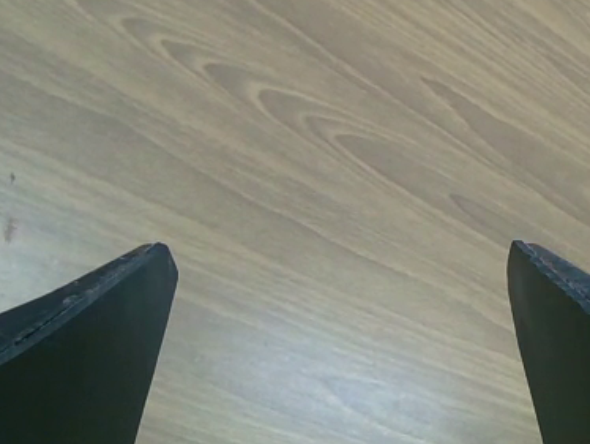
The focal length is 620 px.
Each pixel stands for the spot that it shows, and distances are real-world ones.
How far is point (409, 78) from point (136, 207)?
21.1 cm

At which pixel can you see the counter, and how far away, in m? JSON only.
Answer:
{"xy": [250, 37], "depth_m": 0.384}

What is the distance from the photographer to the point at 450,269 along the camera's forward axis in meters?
0.414

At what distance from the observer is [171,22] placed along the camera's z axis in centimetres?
36.4

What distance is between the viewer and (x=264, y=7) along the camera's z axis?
0.392m

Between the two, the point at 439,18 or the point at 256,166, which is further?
the point at 439,18

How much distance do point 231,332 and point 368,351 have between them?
0.286 ft

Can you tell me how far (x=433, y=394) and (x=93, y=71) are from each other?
27.7 centimetres

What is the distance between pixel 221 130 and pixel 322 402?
167 millimetres

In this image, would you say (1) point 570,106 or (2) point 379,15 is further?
(1) point 570,106

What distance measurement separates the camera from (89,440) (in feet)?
0.371

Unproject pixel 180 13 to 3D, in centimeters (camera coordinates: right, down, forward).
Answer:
(-6.7, -12.4, 36.8)

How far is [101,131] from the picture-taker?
1.107ft

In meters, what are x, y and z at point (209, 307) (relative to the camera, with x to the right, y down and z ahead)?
(-0.046, 0.045, 0.344)

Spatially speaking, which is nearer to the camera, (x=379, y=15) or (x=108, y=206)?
(x=108, y=206)

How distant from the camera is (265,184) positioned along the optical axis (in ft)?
1.214

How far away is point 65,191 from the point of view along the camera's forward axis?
0.325 meters

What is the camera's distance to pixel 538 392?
0.126 m
